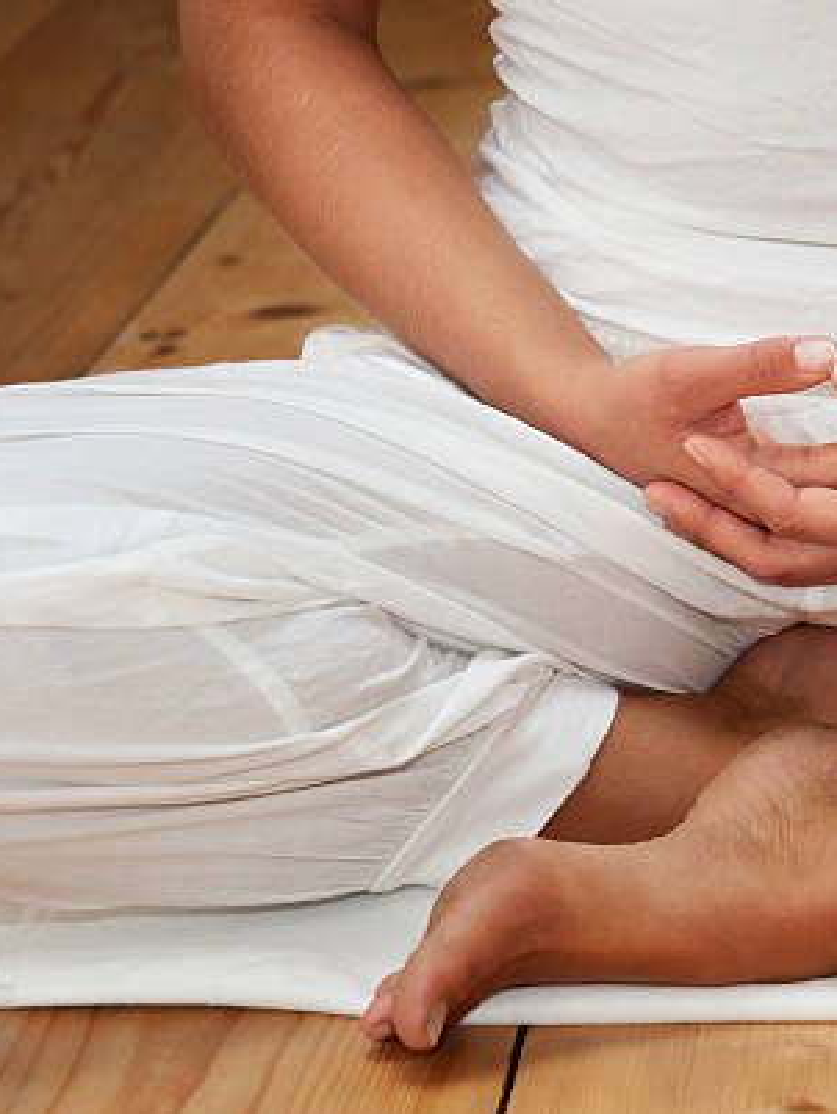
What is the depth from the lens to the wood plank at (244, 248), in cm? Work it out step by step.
Edges: (96, 362), (472, 151)
Real size parallel to the image plane ≈ 23.0 cm
Apparent size = sqrt((472 - 96)^2 + (362 - 151)^2) = 431 px
Focal length ≈ 4620 px
Distance from the camera = focal length * real size / apparent size = 4620 * 23.0 / 431 = 246.5 cm
